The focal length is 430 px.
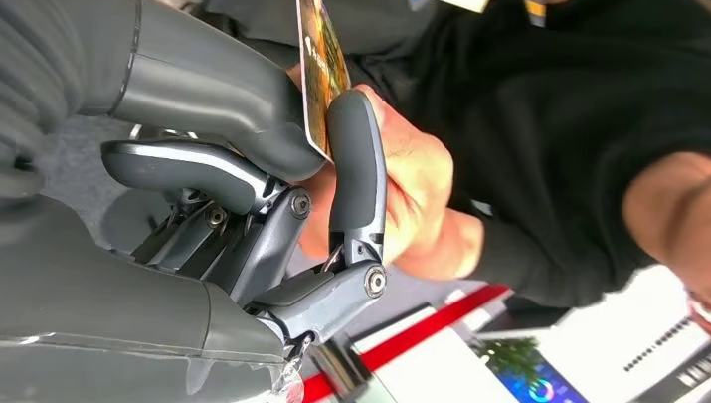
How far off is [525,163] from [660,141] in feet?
0.49

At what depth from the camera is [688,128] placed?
505 mm

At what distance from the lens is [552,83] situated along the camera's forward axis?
577 millimetres

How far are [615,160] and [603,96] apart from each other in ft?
0.28

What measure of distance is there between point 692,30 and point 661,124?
0.412ft

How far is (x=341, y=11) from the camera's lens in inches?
23.43

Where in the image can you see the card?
[320,56]

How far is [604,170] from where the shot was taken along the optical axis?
1.756ft

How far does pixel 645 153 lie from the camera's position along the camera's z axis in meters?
0.52

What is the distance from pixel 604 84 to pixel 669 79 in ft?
0.22

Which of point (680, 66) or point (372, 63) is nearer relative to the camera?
point (680, 66)

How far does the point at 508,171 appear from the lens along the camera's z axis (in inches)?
23.65

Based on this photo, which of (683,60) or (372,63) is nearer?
(683,60)

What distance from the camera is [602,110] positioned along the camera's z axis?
0.54m

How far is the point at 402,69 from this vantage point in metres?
0.72

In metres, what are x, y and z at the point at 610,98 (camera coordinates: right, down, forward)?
(0.317, -0.129, 0.541)

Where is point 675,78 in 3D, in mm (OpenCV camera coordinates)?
(380, -147, 517)
